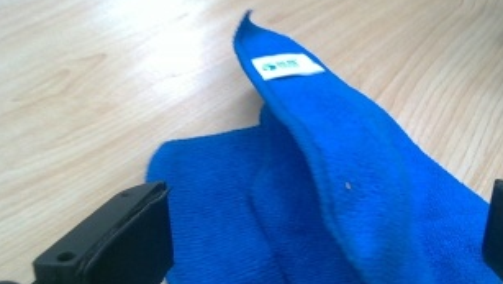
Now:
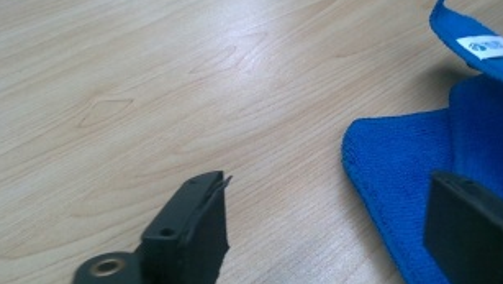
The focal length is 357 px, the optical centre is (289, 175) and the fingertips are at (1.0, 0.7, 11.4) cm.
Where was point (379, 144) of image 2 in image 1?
[184, 165]
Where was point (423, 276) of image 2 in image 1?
out of view
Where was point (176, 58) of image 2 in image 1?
[0, 85]
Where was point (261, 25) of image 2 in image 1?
[101, 47]
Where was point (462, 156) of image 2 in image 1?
[264, 171]
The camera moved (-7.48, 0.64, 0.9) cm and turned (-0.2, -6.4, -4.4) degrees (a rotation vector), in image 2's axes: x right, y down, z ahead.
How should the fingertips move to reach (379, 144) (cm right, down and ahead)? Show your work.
In image 1: (184, 165)
Lens distortion: small
With the camera's turn undone = (184, 165) rotated by (0.2, 6.4, 4.4) degrees = (227, 158)
Parallax in x = 227 - 379 = -152 px
Pixels from centre = 227 - 289 = -62 px
Depth = (focal length * move right - pixels from centre * move ahead) / parallax = (357 * (-7.48) - (-62) * 0.9) / (-152) = (-2670.36 - (-55.8)) / (-152) = -2614.56 / (-152) = 17.2 cm
Right of the camera = (x - centre x) * depth / focal length = (379 - 289) * 17.2 / 357 = 4.3 cm
Down from the camera = (y - centre y) * depth / focal length = (144 - 175) * 17.2 / 357 = -1.5 cm
Offset = (right, down, depth) - fingertips = (4.3, -1.5, 17.2) - (1.0, 0.7, 11.4) = (3.3, -2.2, 5.8) cm
Is that point where the fingertips would close? no
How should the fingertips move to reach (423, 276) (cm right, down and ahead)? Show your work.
In image 1: out of view, so can't triangulate
Depth by eye ~ 13.2 cm
Right of the camera = (x - centre x) * depth / focal length = (423 - 289) * 13.2 / 357 = 5.0 cm
Down from the camera = (y - centre y) * depth / focal length = (276 - 175) * 13.2 / 357 = 3.7 cm
Offset = (right, down, depth) - fingertips = (5.0, 3.7, 13.2) - (1.0, 0.7, 11.4) = (4.0, 3.0, 1.8) cm
Is that point where the fingertips would close? no
